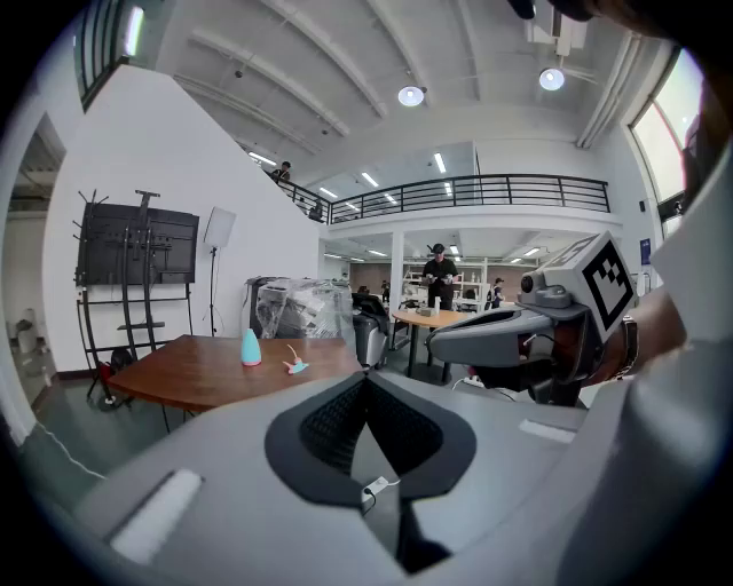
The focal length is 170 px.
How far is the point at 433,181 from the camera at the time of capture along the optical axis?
3.497 meters

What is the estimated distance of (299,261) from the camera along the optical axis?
2605 millimetres

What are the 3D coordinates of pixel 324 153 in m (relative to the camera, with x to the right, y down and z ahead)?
(-1.247, -4.045, 4.371)

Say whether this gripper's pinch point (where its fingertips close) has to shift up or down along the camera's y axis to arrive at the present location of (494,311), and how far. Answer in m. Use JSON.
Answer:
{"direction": "up", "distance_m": 0.027}

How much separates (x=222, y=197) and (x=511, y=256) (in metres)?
6.233

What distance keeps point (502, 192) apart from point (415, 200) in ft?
6.612

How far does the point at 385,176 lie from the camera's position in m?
4.796

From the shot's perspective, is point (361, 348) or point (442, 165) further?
point (442, 165)

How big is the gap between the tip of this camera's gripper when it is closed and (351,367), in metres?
0.616

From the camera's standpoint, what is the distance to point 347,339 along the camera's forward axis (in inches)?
55.00

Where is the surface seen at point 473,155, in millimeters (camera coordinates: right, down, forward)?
(2868, -3548, 3483)

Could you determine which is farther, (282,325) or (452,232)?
(452,232)

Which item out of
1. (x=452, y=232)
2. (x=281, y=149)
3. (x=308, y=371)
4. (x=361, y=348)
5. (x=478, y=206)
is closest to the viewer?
(x=308, y=371)

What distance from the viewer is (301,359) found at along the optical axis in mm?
686

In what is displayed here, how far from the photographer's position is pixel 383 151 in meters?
3.886

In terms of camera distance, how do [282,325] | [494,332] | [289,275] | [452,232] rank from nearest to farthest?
[494,332] → [282,325] → [289,275] → [452,232]

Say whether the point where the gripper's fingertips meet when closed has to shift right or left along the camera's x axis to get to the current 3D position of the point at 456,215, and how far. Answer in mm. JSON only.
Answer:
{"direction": "right", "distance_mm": 1899}

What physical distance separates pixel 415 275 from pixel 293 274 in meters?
2.910

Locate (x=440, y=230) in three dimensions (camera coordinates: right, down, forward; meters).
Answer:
(1.657, -1.275, 3.574)

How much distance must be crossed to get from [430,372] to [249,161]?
137.44 inches

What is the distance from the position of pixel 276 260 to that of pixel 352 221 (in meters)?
2.814

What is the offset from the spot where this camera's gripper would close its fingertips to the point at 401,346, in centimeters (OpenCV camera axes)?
(50.0, 79.1, 226.9)

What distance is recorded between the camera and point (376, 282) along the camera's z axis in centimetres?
554.2

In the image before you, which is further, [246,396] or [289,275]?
[289,275]

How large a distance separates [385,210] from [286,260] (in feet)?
9.988

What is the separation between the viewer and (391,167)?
4.526 meters

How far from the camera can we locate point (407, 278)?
166.64 inches
